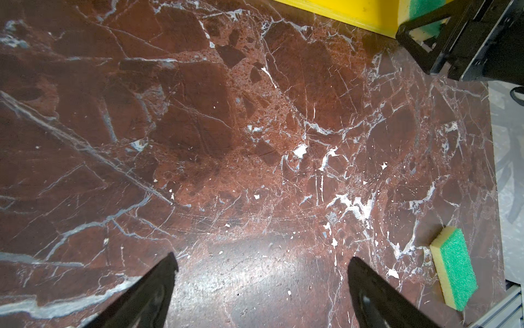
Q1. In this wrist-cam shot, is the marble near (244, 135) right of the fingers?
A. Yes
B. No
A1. B.

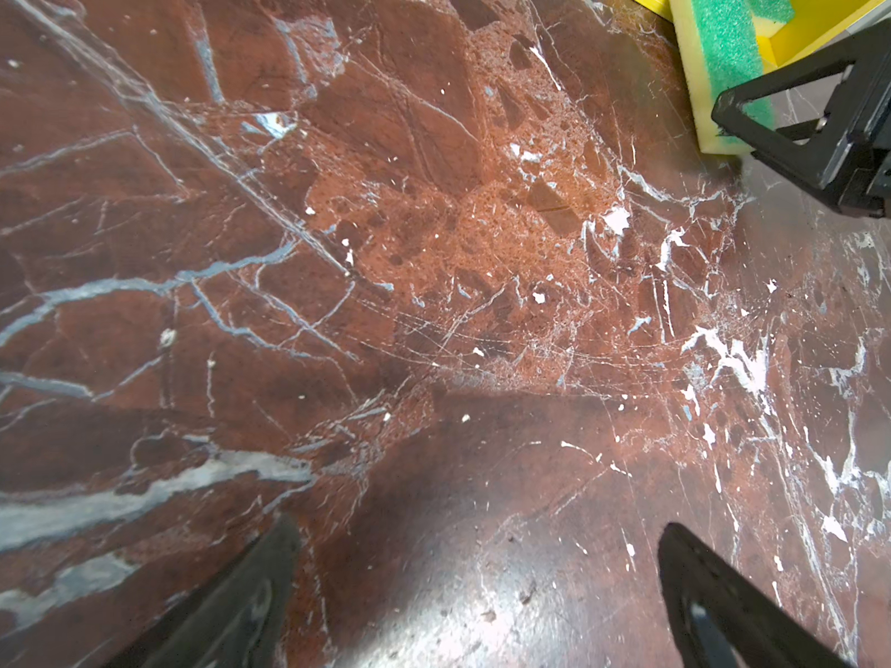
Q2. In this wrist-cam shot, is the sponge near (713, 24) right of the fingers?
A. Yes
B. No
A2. A.

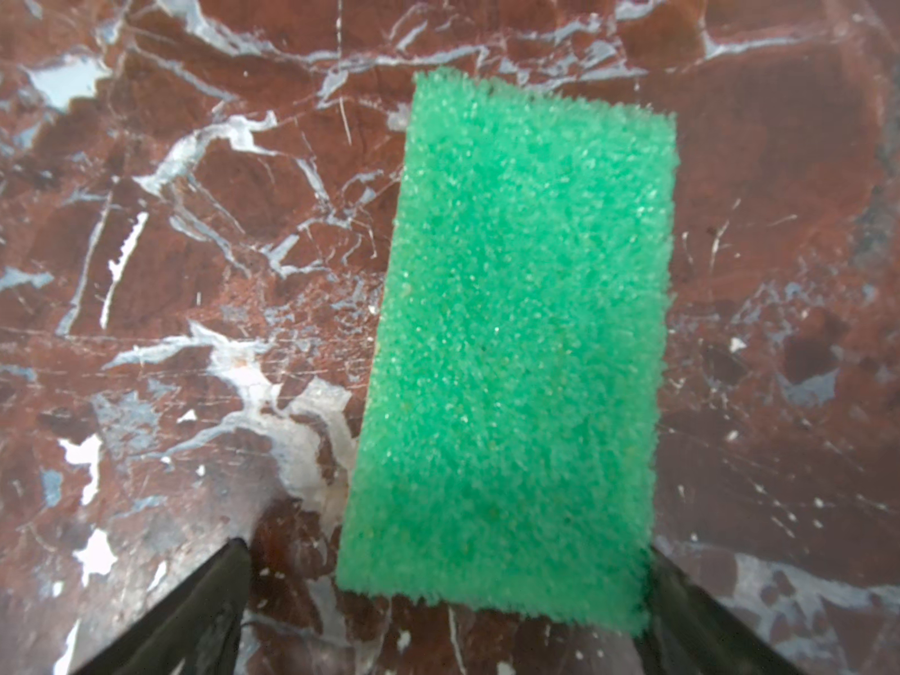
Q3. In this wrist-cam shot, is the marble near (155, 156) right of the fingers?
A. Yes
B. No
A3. B.

